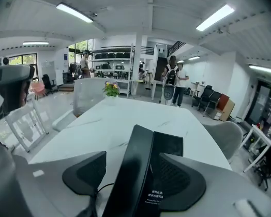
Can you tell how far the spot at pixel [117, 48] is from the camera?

254.2 centimetres

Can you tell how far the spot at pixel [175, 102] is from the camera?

289.4 centimetres

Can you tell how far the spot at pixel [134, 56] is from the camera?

300.2 centimetres

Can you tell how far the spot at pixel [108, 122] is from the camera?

34.9 centimetres

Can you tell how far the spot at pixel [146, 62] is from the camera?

675.1 centimetres

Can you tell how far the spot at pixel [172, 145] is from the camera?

15.2 centimetres

